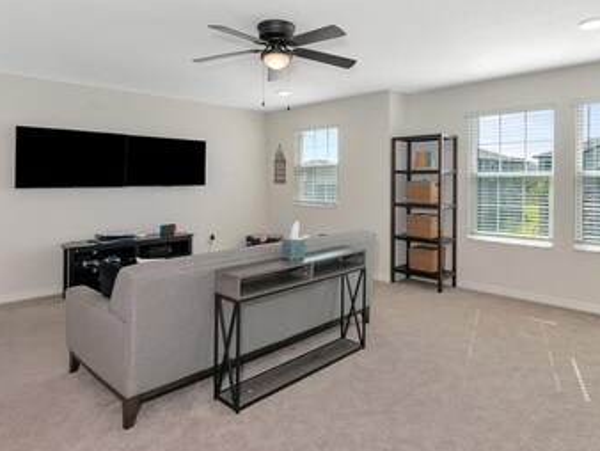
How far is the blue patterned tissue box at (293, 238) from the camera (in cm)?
312.9
